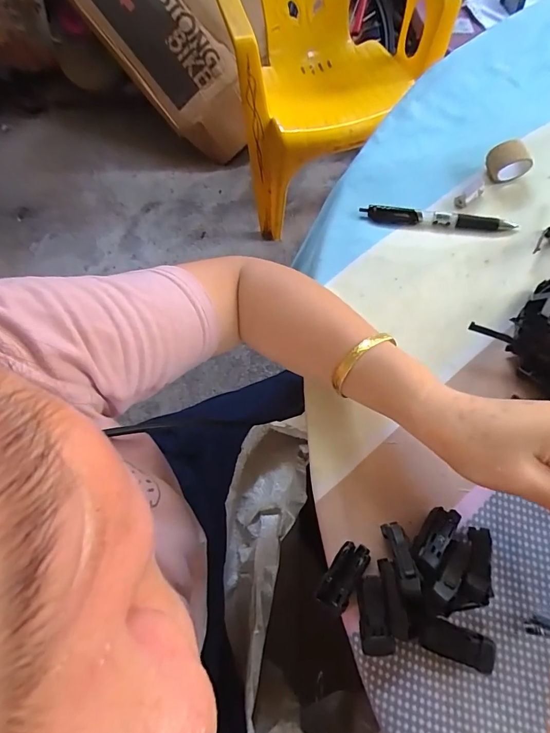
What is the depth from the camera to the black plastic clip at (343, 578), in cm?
27.4
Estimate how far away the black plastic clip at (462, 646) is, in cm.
25.8
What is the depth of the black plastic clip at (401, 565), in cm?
26.6
